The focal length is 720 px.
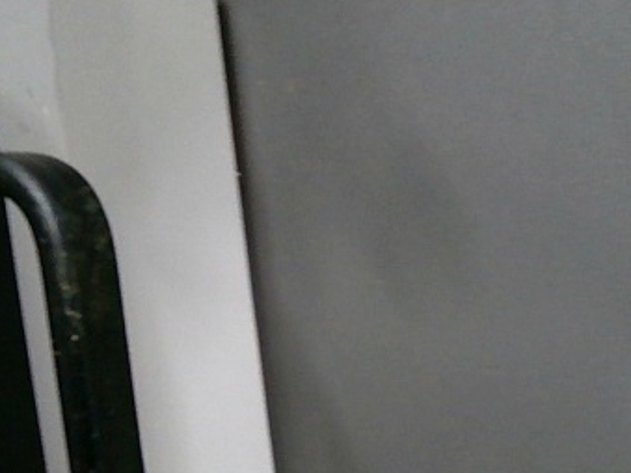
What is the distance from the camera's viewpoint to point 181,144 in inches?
9.85

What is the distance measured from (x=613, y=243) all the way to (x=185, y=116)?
0.15 metres

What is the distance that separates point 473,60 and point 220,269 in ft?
0.39

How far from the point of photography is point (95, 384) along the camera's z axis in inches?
4.53

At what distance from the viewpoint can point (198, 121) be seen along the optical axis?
263 mm

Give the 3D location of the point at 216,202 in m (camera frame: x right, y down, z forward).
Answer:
(-0.035, -0.012, 0.268)

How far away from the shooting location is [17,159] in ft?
0.41

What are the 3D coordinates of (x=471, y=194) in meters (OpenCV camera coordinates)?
(0.057, -0.015, 0.261)

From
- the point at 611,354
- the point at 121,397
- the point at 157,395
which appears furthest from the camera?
the point at 611,354

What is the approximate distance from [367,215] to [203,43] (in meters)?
0.09

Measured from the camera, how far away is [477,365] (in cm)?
26.4

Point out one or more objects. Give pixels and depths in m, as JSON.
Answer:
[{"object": "black bar handle", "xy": [95, 399], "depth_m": 0.115}]

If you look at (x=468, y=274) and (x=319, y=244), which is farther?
(x=319, y=244)

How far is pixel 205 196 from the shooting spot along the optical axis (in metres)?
0.26

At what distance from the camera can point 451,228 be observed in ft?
0.87

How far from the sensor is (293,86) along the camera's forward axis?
284 mm

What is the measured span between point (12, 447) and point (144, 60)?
0.429 ft

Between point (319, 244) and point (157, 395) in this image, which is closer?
point (157, 395)
